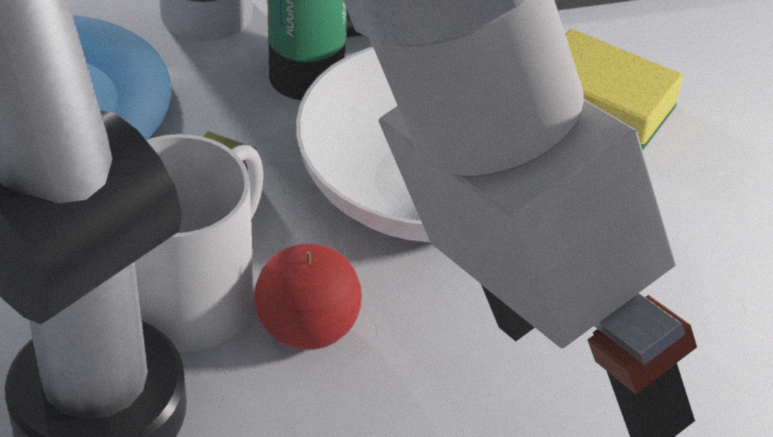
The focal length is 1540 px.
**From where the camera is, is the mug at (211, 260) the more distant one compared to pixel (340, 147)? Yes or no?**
No.

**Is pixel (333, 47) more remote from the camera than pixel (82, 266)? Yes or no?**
Yes.

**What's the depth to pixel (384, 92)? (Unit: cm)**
117.8

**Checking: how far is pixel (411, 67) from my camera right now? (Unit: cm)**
46.6

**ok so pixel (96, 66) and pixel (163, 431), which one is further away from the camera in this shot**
pixel (96, 66)

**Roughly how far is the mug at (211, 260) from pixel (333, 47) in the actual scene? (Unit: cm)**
26.7

